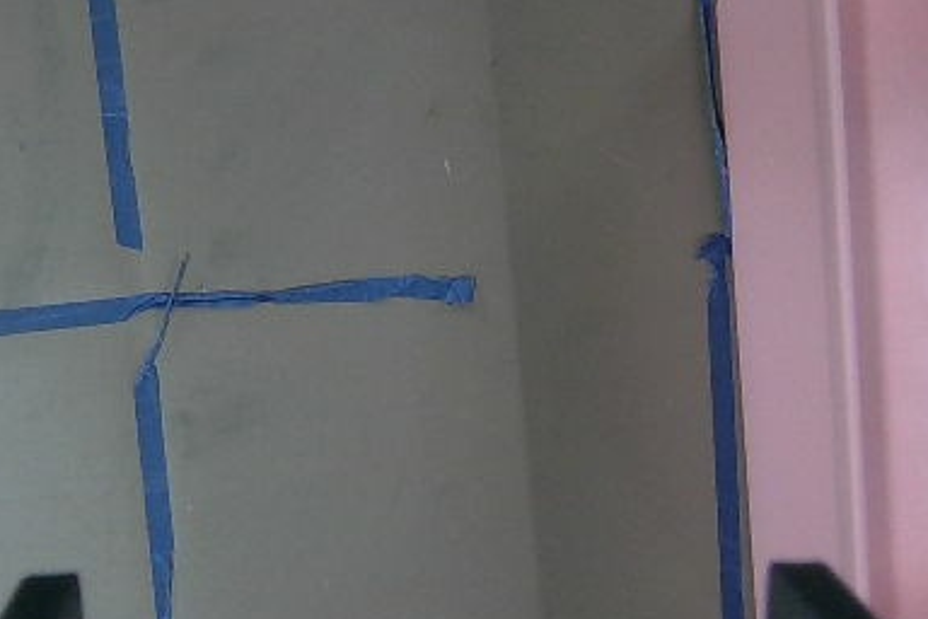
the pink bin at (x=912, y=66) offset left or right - Right by 23 centimetres
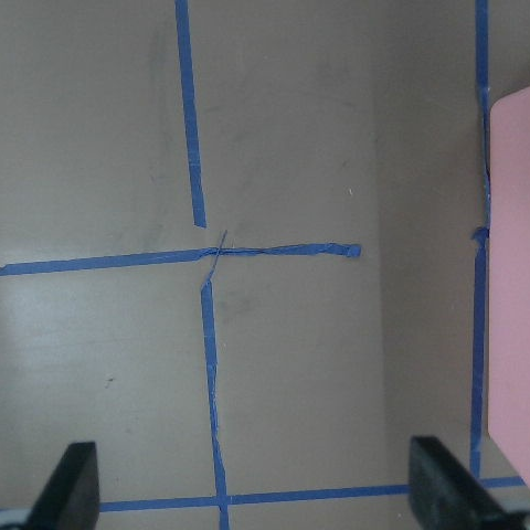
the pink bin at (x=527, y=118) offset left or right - Right by 21 centimetres
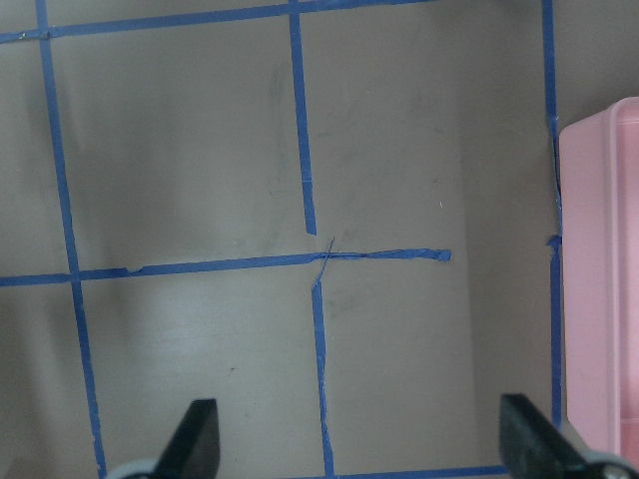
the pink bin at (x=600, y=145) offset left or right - Right by 21 centimetres
